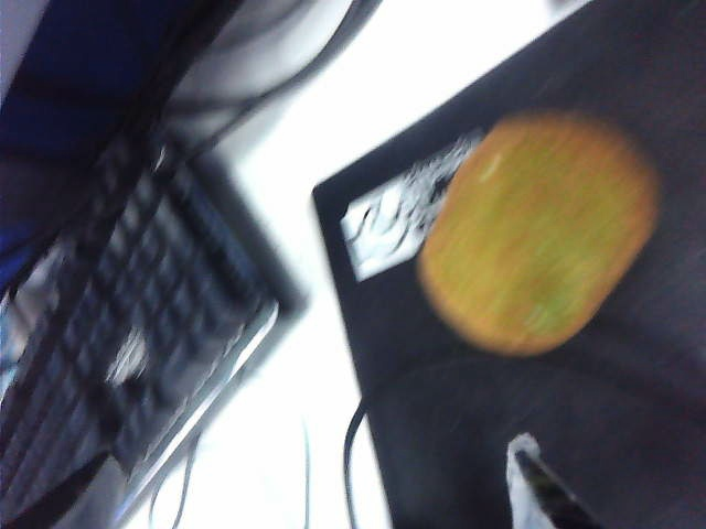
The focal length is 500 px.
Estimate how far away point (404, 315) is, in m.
0.211
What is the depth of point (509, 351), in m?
0.182
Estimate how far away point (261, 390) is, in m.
0.268
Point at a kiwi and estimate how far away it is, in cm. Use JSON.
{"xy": [537, 231], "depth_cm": 12.9}
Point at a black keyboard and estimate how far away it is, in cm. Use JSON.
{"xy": [134, 332], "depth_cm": 26.5}
